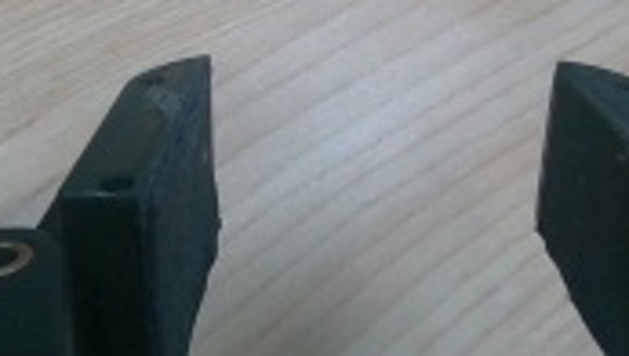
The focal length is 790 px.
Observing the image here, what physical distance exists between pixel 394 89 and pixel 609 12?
6.3 centimetres

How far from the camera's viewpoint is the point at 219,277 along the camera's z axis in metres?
0.14

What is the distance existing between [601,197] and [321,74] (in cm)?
8.8

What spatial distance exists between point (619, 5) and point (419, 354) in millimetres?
105

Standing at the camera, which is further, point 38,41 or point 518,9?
point 518,9

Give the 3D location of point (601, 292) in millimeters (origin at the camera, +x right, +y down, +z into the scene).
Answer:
(33, 13, 91)

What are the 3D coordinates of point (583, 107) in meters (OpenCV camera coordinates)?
(0.032, -0.008, 0.093)

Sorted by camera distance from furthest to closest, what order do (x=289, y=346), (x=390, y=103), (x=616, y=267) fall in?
(x=390, y=103) > (x=289, y=346) > (x=616, y=267)

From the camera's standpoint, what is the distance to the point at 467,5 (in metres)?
0.18

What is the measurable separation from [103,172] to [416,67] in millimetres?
108

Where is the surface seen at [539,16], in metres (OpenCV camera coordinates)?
(0.054, -0.039, 0.187)

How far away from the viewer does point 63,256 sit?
0.07 meters

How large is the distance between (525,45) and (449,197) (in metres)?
0.05

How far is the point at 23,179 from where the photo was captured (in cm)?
14.6

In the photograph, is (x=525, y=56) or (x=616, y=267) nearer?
(x=616, y=267)

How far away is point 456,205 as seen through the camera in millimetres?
160

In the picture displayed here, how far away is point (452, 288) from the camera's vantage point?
151mm

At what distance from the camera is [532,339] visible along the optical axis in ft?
0.49

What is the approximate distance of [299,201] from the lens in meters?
0.15

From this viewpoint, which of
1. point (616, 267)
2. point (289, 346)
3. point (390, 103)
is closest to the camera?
point (616, 267)

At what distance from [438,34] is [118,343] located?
121 mm

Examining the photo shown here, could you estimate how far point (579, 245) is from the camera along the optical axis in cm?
9.6

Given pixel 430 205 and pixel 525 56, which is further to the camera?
pixel 525 56
